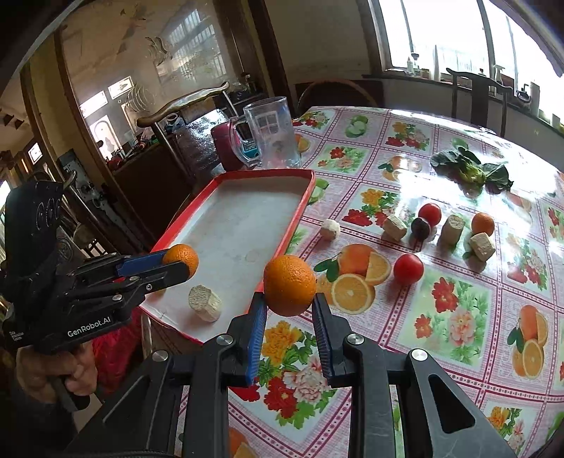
Would you mind estimating how wide the small orange fruit at pixel <288, 279> is? Give it in m. Leave out the unit.
=> 0.028
How far is the small orange fruit at pixel <288, 279> from where the picture was taken? Give it in m. Leave out the unit.
=> 0.110
Find the distance between the red-rimmed white tray at pixel <243, 218> and the camera. Give it in m. Leave out the unit.
=> 0.339
